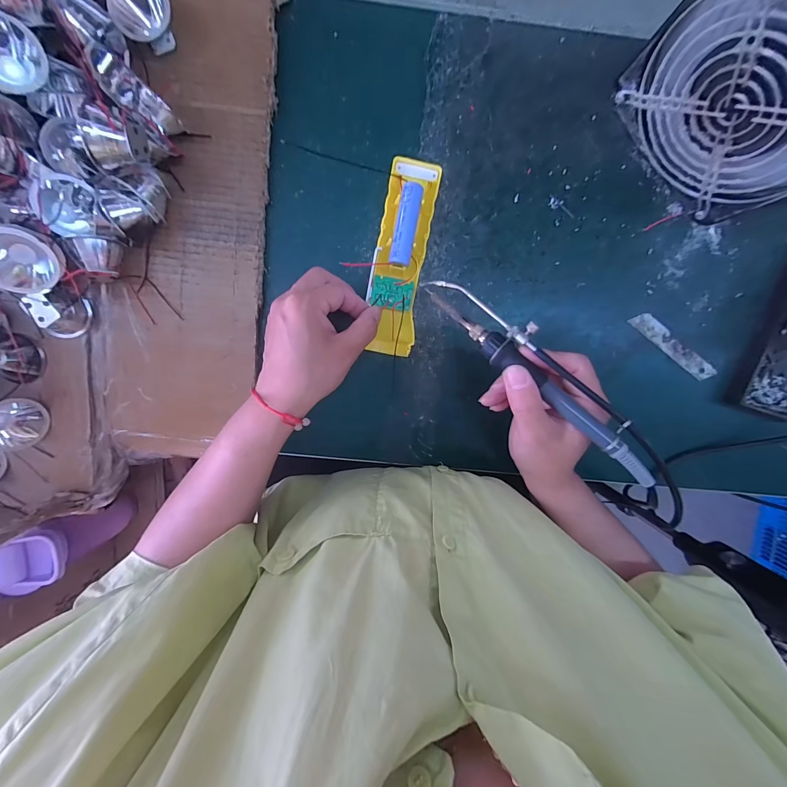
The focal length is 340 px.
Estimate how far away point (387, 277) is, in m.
0.283
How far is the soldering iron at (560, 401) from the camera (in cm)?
24.1
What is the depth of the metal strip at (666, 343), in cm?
33.2
